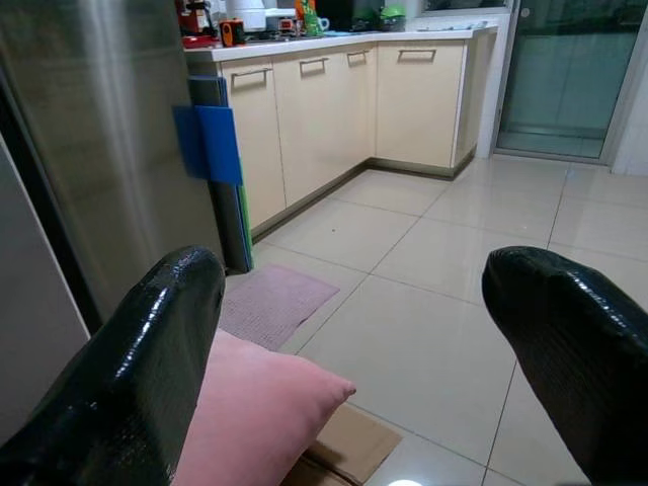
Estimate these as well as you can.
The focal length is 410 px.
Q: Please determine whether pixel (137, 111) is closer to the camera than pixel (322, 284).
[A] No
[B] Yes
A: B
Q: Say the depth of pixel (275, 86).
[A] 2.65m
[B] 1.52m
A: B
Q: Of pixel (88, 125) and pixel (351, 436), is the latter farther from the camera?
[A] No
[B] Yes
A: A
